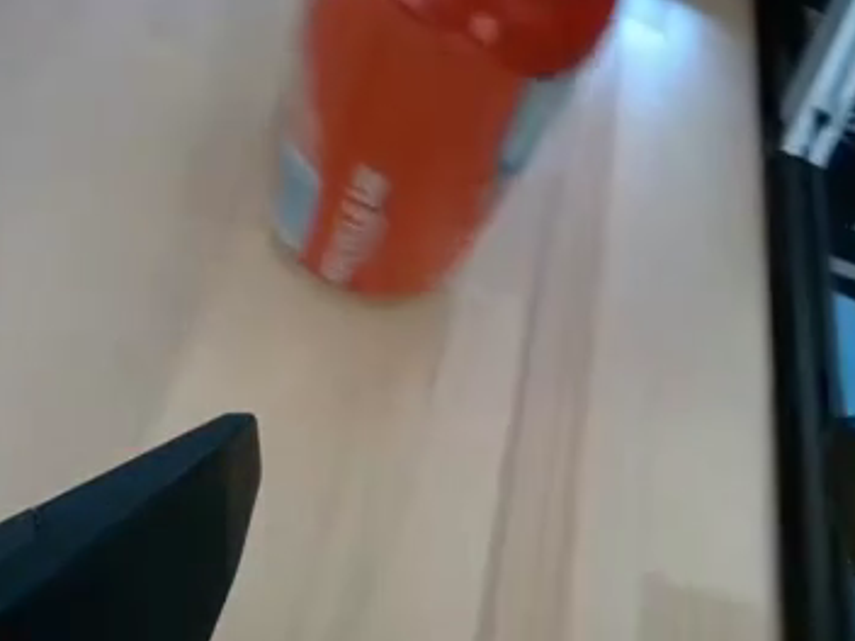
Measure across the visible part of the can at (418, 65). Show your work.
Actual size ≈ 6.1 cm
Edges: (303, 45), (566, 92)
Size in the image = √((566 - 303)² + (92 - 45)²) = 267 px
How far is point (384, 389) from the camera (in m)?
0.225
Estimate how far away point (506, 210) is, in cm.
27.0
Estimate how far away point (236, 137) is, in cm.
24.6
